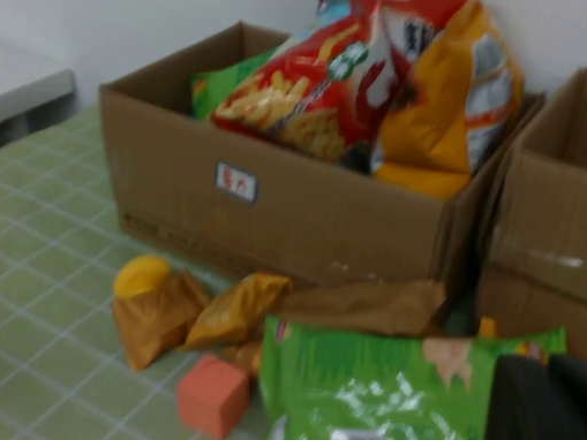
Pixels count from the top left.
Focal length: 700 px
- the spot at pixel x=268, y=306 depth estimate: 0.53 m
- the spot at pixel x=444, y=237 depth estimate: 0.47 m
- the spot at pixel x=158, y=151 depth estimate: 0.58 m
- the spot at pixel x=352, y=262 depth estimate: 0.52 m
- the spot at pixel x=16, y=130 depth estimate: 0.96 m
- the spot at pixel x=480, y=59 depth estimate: 0.47 m
